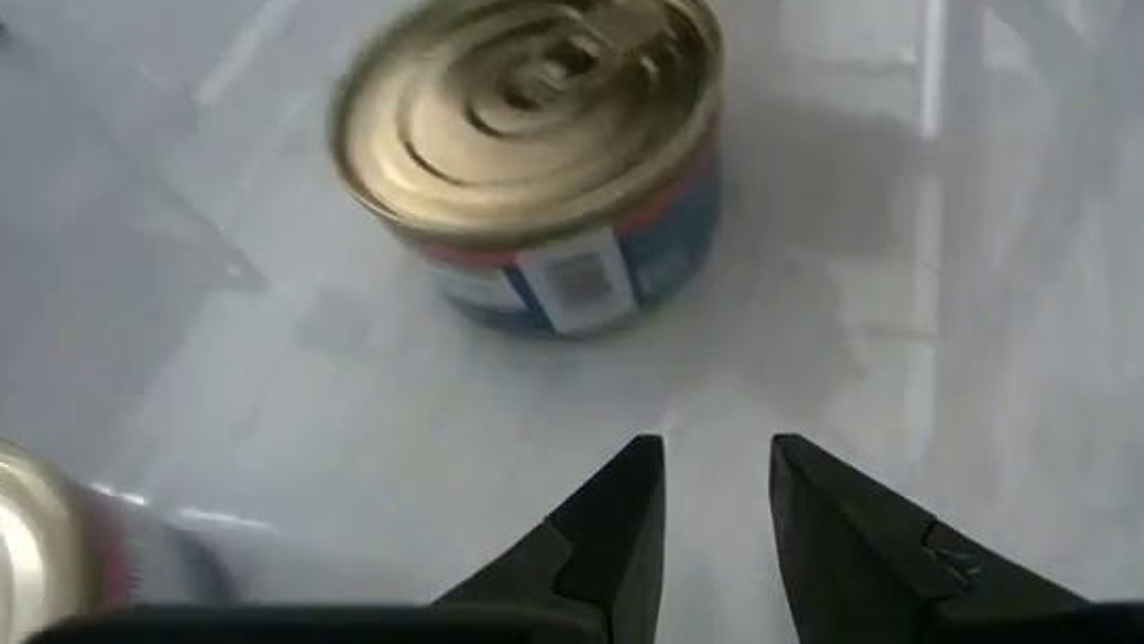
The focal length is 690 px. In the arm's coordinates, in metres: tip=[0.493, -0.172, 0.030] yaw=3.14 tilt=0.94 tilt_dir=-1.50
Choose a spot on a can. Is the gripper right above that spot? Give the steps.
Can: at (537, 136)
Where the gripper would land: (723, 523)
Error right in the image ≈ -0.034 m
Error up in the image ≈ 0.069 m
Image right, in the arm's axes = (cos(yaw), sin(yaw)) = (cos(3.14), sin(3.14)) = (-1.000, 0.002)
Image up, in the arm's axes = (-sin(yaw), cos(yaw)) = (-0.002, -1.000)
Move = error right × image right + error up × image up = -0.034 × (-1.000, 0.002) + 0.069 × (-0.002, -1.000) = (0.034, -0.069) m
Goal = tip + move = (0.493, -0.172) + (0.034, -0.069) = (0.527, -0.241) m
Length of the move = √(0.034² + (-0.069)²) = 0.077 m
Lined up (within 0.02 m)? 0.077 ≥ 0.02, so no
